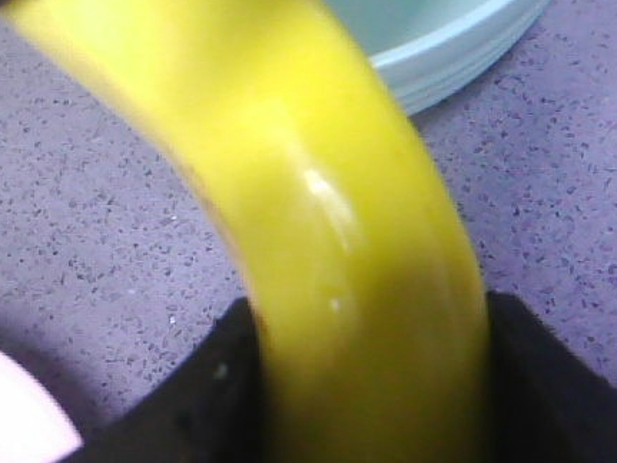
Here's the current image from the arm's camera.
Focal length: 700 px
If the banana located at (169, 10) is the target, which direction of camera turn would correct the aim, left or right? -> left
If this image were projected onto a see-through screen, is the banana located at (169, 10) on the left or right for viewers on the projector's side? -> left
